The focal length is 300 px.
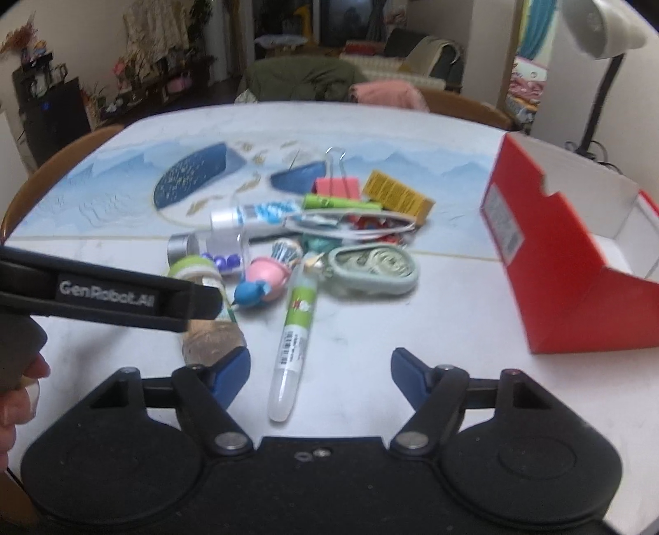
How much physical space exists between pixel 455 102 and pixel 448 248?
0.630 m

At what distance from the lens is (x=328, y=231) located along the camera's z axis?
27.7cm

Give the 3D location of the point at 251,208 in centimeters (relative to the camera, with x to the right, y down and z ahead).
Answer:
(-7.1, -7.2, 29.3)

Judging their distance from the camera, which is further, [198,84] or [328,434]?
[198,84]

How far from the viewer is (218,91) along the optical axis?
3317 millimetres

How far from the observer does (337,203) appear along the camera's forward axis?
12.20 inches

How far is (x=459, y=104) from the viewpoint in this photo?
0.678 meters

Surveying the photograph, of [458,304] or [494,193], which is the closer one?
[458,304]

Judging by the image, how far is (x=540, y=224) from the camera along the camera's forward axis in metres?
0.217

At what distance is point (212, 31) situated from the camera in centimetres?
322.3

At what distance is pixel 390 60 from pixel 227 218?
2743 mm

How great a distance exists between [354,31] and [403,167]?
4.845 metres

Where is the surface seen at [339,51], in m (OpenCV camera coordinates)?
(0.227, -3.126, 3.330)

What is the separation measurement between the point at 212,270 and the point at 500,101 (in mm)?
2404

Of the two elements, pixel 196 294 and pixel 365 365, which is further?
pixel 365 365

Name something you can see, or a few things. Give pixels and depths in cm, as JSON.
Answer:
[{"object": "green-and-white tube", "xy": [295, 341], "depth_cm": 21.2}, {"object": "pink-and-blue figurine", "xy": [263, 284], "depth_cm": 22.8}, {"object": "pale green tin", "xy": [370, 267], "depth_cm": 25.4}, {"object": "open red cardboard box", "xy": [556, 255], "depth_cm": 19.2}]

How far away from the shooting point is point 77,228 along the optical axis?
33.4 centimetres

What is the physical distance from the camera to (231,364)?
0.383 feet
